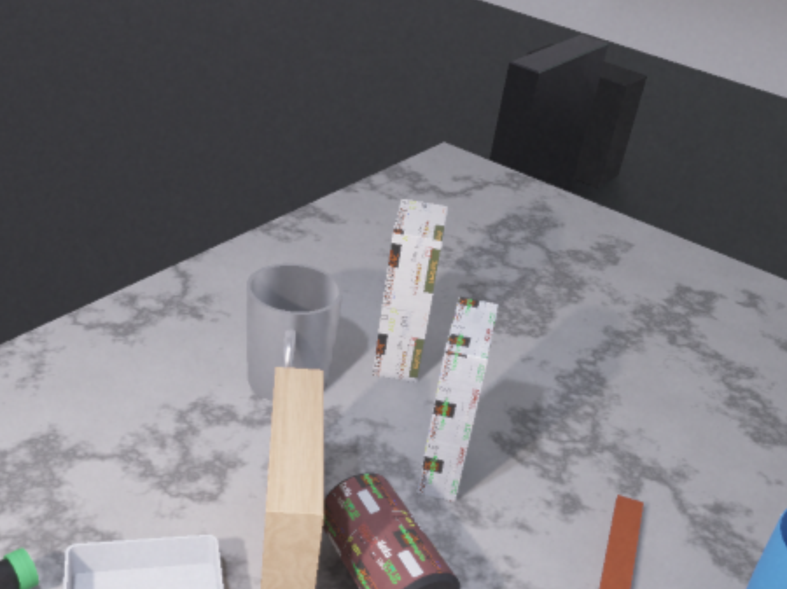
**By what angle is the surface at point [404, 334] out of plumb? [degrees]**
around 0°

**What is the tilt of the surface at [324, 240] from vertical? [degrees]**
around 90°

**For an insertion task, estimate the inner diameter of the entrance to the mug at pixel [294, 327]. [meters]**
around 0.083 m

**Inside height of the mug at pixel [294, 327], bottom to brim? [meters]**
around 0.106 m

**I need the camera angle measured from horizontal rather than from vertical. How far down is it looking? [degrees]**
around 31°

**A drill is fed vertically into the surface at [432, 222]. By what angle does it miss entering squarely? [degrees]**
around 0°

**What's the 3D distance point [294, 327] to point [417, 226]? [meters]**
around 0.152 m

